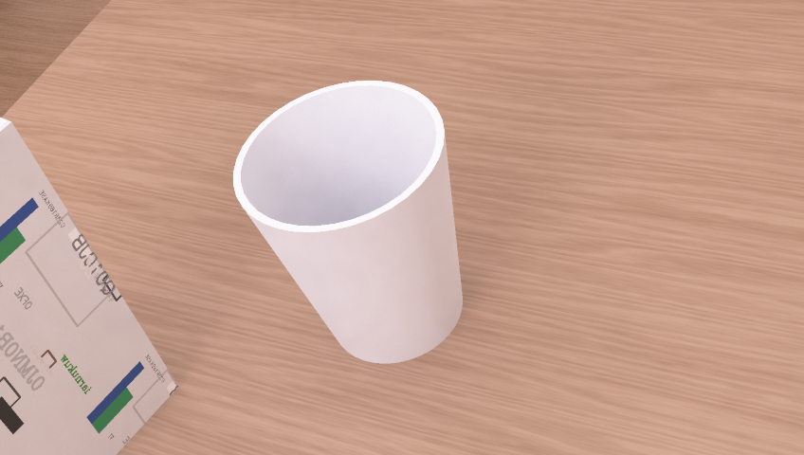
How much farther from the camera is pixel (103, 28) than pixel (93, 237) in meters? Tell me briefly. Roughly 0.136 meters.
So which is further, pixel (97, 176) or the cup seen at (350, 173)? Tell me briefly. Pixel (97, 176) is more distant.
How far is pixel (300, 129) from where the picture was taken in meters? Tell me briefly. I'd say 0.466 meters.
Estimate depth: pixel (395, 331). In meters, please. Tell me briefly. Close to 0.460 meters.
Please determine how far apart pixel (558, 394) and pixel (93, 237) are. In meters, please. Tell me briefly. About 0.260 meters, straight-line.
distance pixel (245, 173) and the cup seen at (350, 173)
In meters, please. Tell me briefly. They're about 0.057 meters apart.
Quick one: depth of pixel (558, 394) in meters? Tell me briefly. Approximately 0.448 meters.
